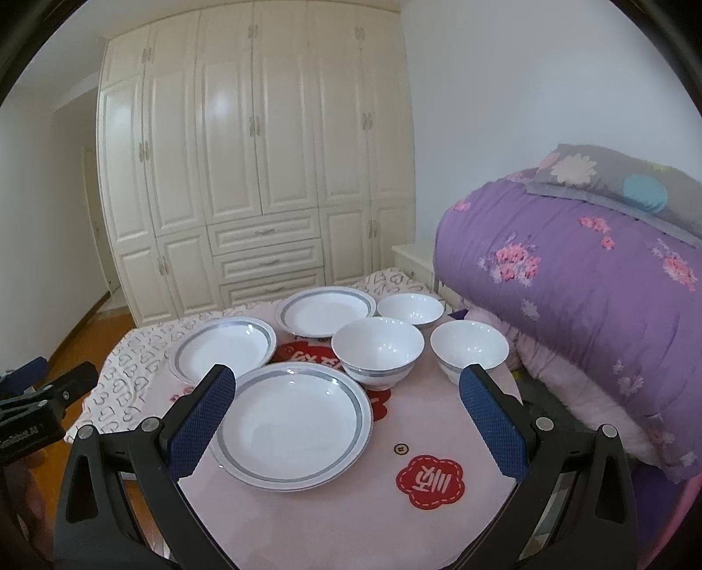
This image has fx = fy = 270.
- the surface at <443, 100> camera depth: 1.35 meters
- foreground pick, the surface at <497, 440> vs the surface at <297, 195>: The surface at <497, 440>
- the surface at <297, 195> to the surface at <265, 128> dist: 0.52 meters
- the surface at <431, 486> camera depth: 0.22 meters
